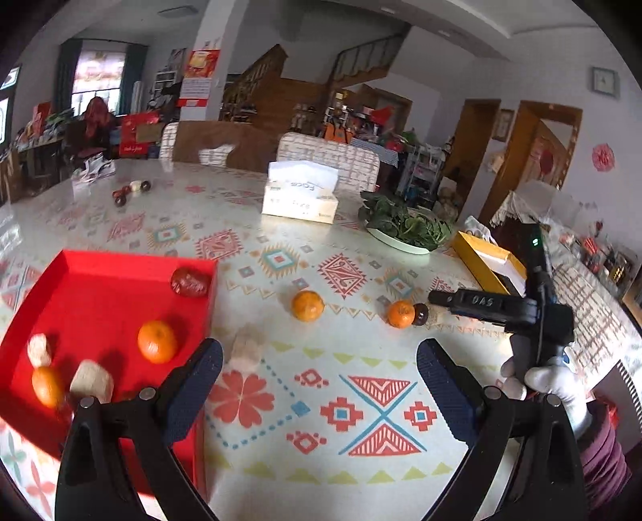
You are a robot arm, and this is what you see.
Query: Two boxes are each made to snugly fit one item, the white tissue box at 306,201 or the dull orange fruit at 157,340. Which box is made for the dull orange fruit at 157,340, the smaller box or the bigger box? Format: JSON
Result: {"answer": "the smaller box"}
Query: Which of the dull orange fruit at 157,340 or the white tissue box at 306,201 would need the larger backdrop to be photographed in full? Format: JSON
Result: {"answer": "the white tissue box"}
